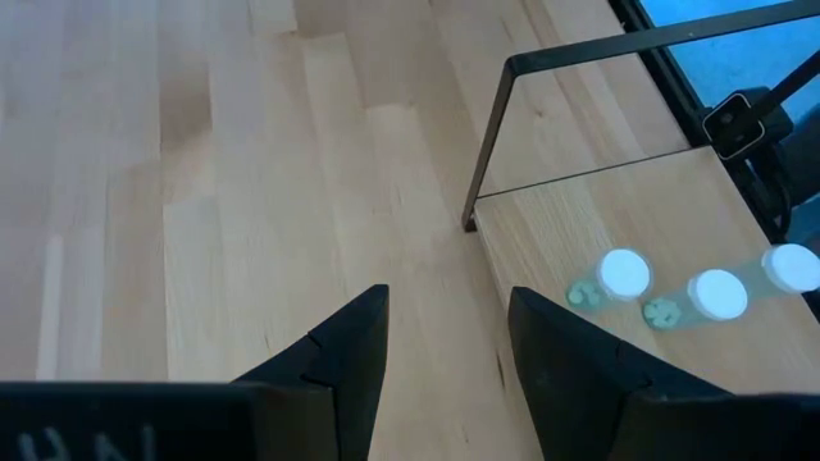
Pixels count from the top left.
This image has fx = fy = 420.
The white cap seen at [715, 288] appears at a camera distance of 8.7 in.
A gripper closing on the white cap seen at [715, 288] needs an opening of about 1.1 in.
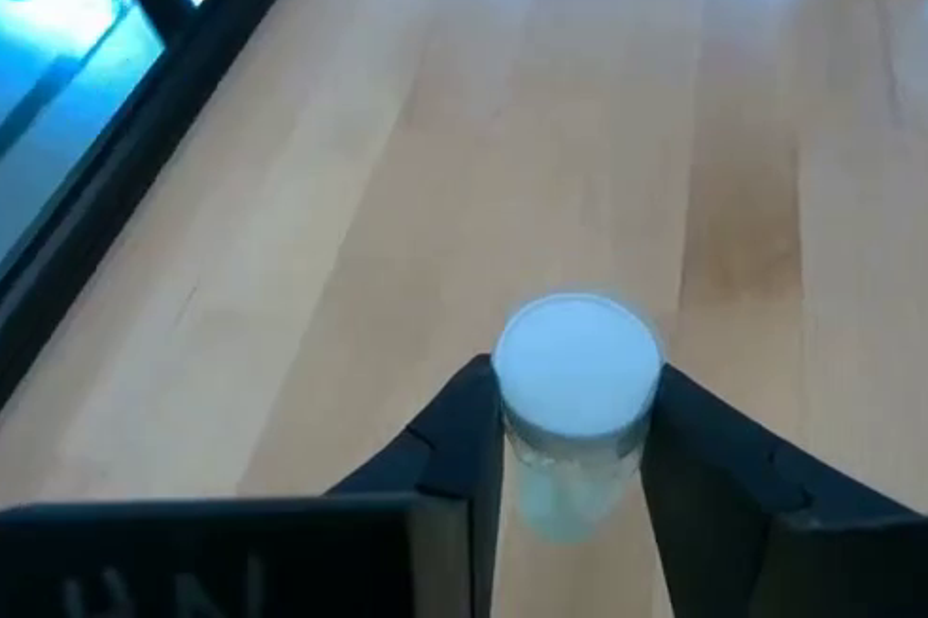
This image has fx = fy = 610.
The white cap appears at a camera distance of 3.7 in.
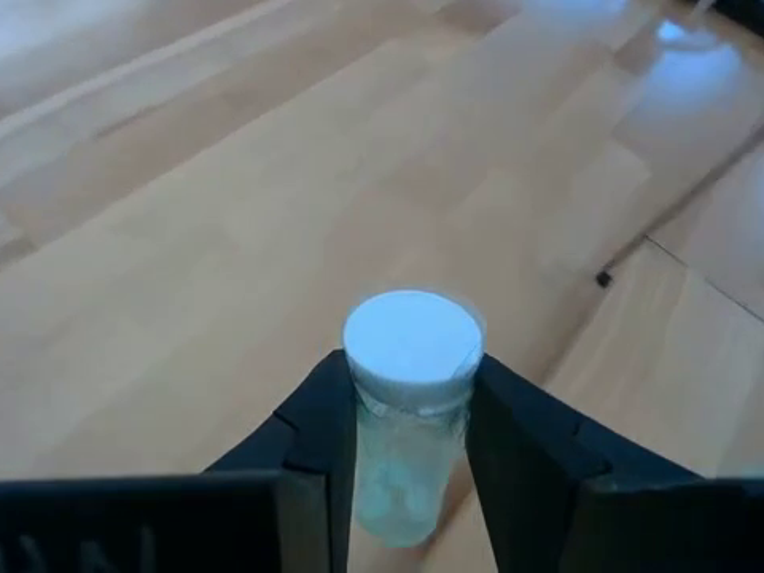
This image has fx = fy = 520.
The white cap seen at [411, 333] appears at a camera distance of 3.8 in.
